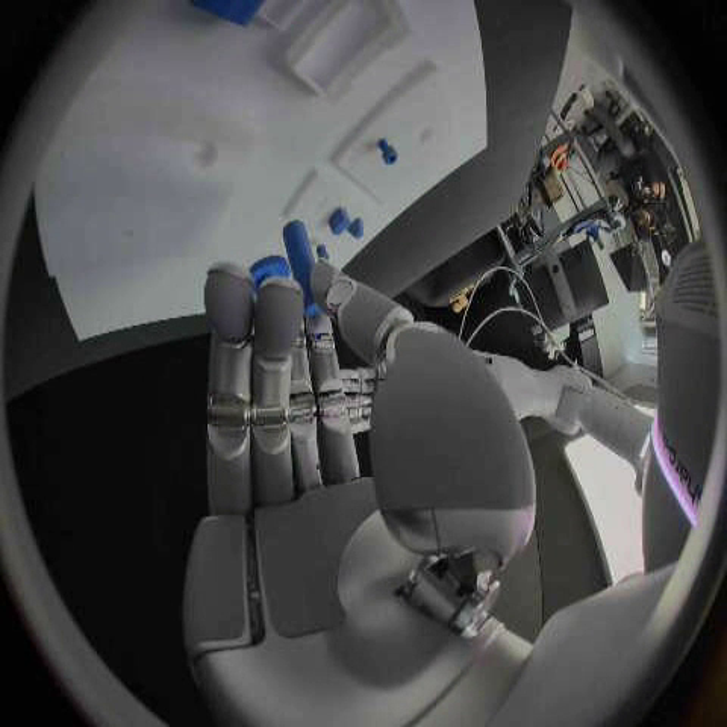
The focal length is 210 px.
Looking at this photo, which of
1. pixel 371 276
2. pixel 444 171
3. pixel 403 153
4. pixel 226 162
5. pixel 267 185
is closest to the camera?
pixel 226 162

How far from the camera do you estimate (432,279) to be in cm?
130.6

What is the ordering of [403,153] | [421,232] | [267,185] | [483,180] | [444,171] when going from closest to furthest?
[267,185] < [403,153] < [444,171] < [483,180] < [421,232]

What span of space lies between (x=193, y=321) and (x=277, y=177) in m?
0.215

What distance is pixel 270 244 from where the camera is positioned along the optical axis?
20.5 centimetres

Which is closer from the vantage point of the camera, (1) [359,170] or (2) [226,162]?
(2) [226,162]

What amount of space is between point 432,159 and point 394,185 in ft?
0.179

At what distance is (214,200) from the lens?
11.8 centimetres

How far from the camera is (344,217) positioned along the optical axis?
8.00 inches

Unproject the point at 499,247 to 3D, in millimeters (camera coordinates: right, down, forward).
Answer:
(877, -567, 1000)

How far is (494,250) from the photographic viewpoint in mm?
1025

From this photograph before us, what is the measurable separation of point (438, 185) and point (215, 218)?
0.290m

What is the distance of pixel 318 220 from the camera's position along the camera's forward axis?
0.209 meters

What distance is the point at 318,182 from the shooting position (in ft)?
0.532

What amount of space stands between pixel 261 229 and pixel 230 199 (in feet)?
0.168

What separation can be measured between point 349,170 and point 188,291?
204 millimetres

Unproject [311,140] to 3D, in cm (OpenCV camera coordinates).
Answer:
(-3.6, -14.1, 12.1)

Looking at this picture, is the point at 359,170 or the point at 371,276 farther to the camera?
the point at 371,276

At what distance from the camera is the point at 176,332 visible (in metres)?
0.229

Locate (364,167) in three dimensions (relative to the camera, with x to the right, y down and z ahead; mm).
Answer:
(7, -155, 167)

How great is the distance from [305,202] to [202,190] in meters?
0.100

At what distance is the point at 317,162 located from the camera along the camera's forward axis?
14.4 centimetres

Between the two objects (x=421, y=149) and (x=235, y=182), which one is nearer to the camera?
(x=235, y=182)
